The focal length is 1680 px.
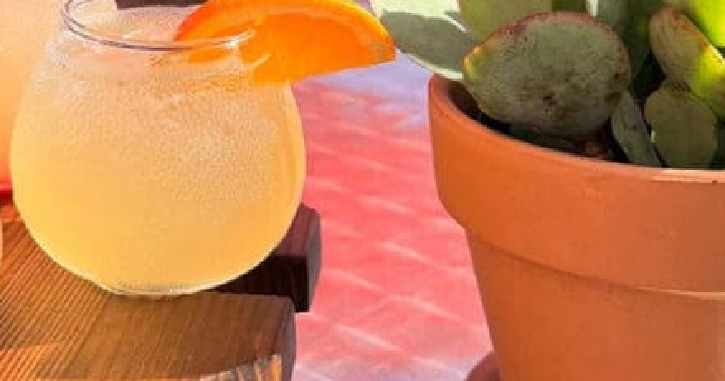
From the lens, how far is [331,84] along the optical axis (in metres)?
1.12

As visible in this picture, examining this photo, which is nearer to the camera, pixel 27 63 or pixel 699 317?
pixel 699 317

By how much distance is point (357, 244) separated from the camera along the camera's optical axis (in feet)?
2.93

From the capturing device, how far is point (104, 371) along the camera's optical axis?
1.83 feet

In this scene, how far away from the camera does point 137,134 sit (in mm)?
598

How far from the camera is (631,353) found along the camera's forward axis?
1.93ft

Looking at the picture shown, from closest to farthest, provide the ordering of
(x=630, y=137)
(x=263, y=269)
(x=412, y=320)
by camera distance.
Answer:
(x=630, y=137), (x=263, y=269), (x=412, y=320)

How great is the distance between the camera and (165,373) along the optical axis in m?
0.56

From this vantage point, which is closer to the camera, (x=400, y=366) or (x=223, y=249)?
(x=223, y=249)

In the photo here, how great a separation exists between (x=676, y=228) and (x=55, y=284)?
0.23m

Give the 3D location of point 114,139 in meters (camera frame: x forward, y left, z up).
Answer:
(0.60, 0.09, 0.02)

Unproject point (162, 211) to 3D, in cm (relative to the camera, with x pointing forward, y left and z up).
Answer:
(60, 7, -1)

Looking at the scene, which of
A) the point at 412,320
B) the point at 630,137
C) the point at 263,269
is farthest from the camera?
the point at 412,320

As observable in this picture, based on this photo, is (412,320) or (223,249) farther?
(412,320)

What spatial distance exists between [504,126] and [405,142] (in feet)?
1.37

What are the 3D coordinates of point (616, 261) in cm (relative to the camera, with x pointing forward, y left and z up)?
(56, -8, -2)

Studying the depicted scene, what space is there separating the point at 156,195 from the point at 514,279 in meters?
0.13

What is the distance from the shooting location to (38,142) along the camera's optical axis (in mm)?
614

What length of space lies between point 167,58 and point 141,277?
0.27 ft

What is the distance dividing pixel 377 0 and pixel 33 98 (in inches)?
5.3

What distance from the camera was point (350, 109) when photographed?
1.08m

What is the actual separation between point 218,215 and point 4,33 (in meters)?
0.17

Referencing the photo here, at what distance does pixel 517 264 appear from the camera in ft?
1.97
